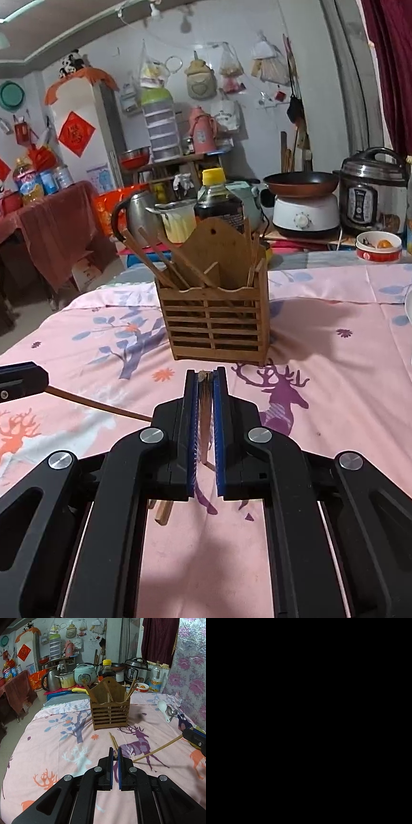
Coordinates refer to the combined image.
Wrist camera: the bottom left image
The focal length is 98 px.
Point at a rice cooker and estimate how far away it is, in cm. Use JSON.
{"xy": [84, 675], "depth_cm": 74.9}
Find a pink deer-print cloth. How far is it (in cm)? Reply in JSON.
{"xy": [51, 744], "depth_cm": 31.2}
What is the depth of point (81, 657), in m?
1.760
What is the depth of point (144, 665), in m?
0.805
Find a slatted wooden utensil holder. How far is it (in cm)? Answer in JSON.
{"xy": [110, 712], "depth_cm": 36.2}
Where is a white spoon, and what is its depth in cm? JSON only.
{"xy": [162, 706], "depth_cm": 54.1}
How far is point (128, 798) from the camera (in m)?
0.197
